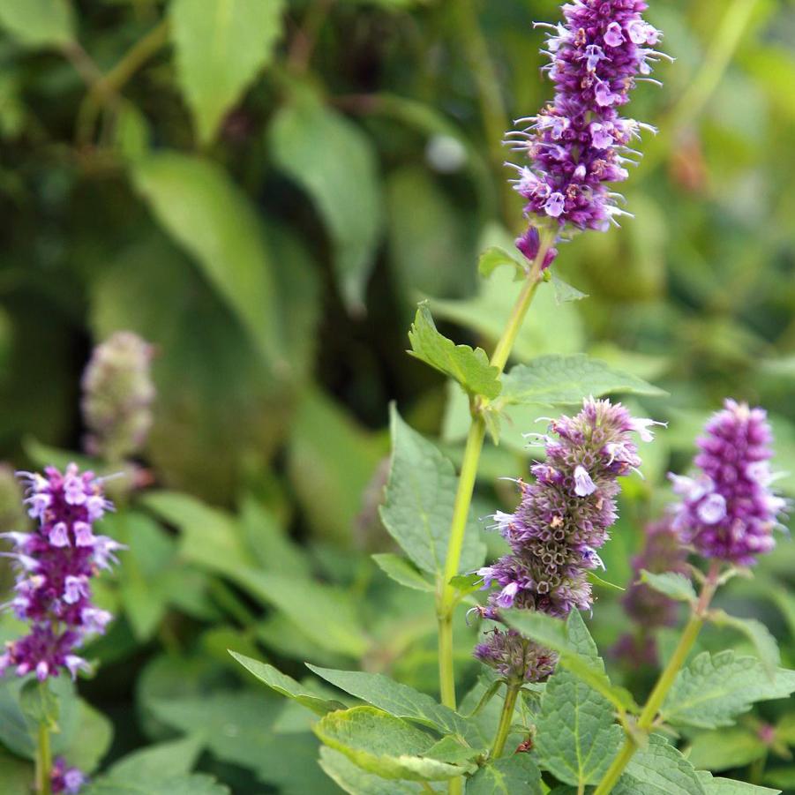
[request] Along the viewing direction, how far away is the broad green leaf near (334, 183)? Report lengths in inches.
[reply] It's about 23.1in away.
